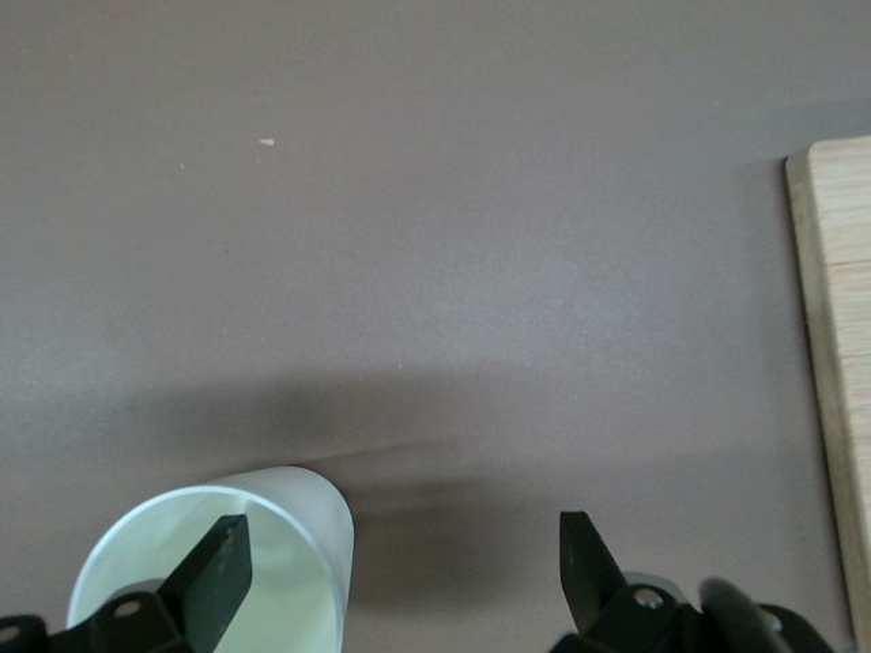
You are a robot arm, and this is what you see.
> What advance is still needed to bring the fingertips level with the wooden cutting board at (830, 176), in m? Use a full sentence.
Ignoring sideways offset, the wooden cutting board at (830, 176) is ahead of the fingertips along the tool axis by 0.067 metres.
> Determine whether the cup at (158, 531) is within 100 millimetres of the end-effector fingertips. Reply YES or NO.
YES
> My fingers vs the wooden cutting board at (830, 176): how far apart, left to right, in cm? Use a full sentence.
In the left-right direction, the wooden cutting board at (830, 176) is displaced from the claw by 17.6 centimetres right.
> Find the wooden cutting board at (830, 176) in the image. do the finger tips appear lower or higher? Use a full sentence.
In the image, the finger tips appear lower than the wooden cutting board at (830, 176).
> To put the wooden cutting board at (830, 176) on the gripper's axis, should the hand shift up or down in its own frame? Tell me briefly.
It's up in the gripper's frame.
